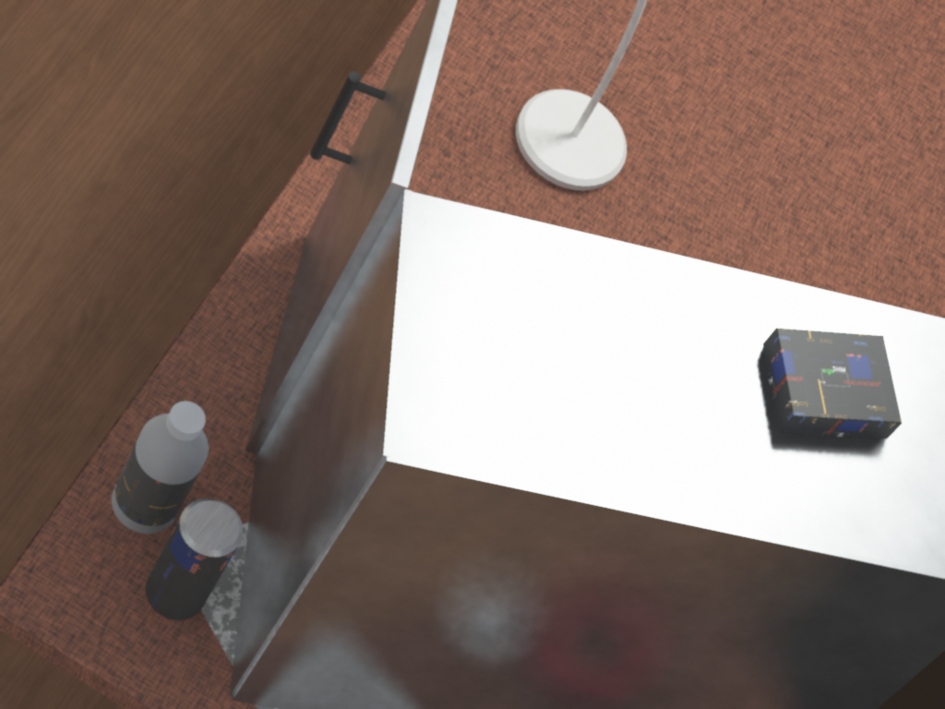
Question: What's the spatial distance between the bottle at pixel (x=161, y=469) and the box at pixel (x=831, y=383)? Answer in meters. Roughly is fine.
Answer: ~0.6 meters

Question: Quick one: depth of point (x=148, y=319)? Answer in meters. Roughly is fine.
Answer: ~3.4 meters

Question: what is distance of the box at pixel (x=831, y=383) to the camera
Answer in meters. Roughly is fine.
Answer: ~2.0 meters

